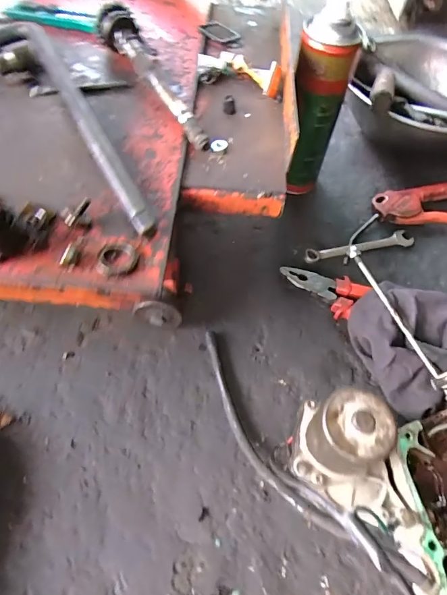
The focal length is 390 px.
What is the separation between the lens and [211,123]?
367mm

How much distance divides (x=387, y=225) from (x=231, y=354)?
0.941 ft

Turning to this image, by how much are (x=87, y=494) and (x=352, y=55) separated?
1.604ft

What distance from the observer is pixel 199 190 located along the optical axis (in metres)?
0.321

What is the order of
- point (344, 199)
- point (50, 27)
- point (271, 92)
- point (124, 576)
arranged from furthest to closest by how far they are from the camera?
point (344, 199)
point (50, 27)
point (271, 92)
point (124, 576)

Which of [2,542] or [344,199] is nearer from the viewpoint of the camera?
[2,542]

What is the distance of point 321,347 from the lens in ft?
1.411

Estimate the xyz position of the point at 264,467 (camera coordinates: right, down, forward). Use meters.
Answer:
(0.036, 0.148, 0.340)

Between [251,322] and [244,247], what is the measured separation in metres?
0.108

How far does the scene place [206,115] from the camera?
374mm

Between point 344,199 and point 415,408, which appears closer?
point 415,408

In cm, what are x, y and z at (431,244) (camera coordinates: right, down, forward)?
(27.7, -7.1, 52.1)

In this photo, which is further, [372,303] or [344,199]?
[344,199]

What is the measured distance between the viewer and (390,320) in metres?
0.397

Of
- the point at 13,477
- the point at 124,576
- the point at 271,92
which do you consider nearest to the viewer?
the point at 124,576

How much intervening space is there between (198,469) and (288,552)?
10.0cm

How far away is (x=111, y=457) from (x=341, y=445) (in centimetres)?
21.5

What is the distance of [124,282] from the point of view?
0.849 feet

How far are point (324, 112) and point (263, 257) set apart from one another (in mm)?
180

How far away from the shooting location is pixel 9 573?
0.304 meters

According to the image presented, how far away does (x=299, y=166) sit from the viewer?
506 mm

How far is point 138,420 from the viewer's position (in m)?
0.377

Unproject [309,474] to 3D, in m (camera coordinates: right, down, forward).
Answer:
(0.064, 0.131, 0.289)
